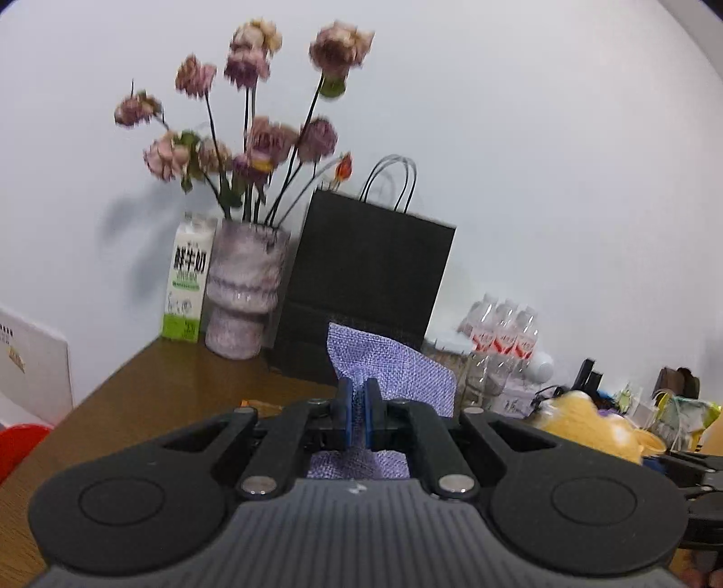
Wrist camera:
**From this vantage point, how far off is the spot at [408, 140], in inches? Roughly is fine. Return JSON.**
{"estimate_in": 25}

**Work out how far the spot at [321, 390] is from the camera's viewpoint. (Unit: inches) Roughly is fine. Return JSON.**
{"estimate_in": 23}

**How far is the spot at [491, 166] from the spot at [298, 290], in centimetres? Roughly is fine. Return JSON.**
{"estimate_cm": 50}

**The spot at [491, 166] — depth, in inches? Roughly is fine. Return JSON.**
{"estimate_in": 26}

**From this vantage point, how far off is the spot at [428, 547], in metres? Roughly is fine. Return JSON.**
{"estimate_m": 0.04}

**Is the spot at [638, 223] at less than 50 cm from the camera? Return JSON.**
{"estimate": false}

